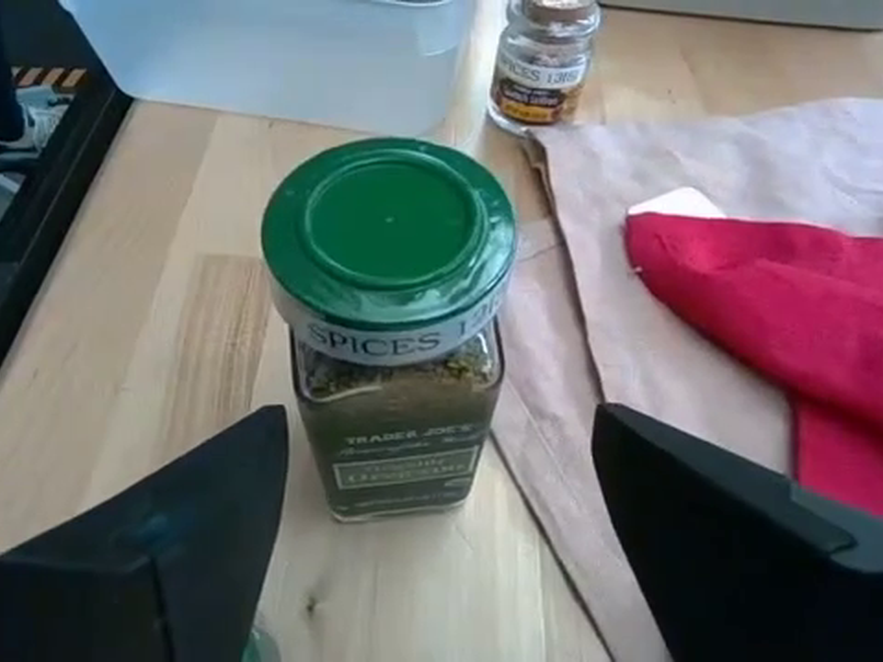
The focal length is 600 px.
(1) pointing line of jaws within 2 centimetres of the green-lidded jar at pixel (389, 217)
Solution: No
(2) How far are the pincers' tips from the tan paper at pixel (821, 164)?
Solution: 0.249 metres
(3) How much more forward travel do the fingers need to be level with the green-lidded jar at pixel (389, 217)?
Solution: 0.008 metres
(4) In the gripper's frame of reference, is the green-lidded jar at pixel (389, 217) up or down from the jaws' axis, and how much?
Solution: Up: 0.038 metres
